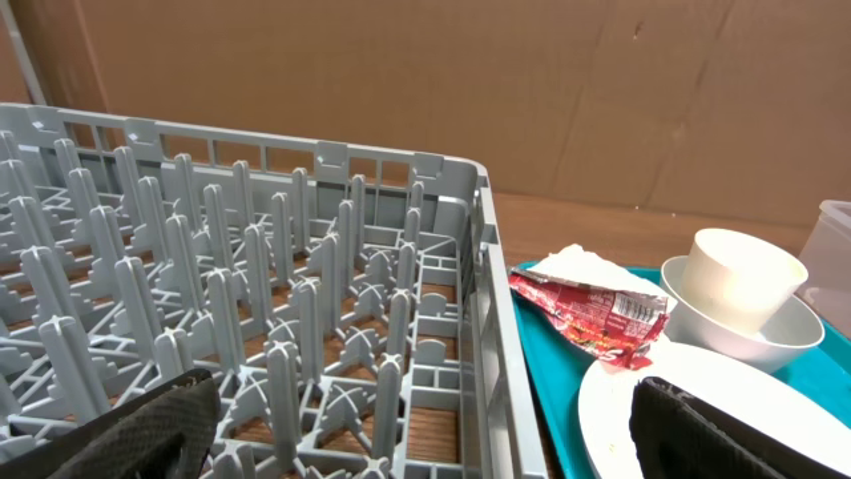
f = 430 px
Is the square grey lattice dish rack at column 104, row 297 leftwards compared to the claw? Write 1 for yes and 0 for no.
1

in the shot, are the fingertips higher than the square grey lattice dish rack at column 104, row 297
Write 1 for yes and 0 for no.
0

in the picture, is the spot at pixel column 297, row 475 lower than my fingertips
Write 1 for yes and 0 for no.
1

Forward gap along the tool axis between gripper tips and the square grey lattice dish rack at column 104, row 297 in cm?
21.6

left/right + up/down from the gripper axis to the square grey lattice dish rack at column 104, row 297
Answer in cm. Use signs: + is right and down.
-25.8, 11.9

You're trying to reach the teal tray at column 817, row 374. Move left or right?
right

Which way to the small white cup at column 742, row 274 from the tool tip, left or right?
right

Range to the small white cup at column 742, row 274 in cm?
31.2

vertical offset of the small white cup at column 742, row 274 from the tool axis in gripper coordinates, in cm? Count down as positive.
8.7

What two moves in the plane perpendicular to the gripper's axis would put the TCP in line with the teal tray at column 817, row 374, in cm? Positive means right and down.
32.7, 18.6

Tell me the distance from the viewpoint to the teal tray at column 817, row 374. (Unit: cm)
35.8

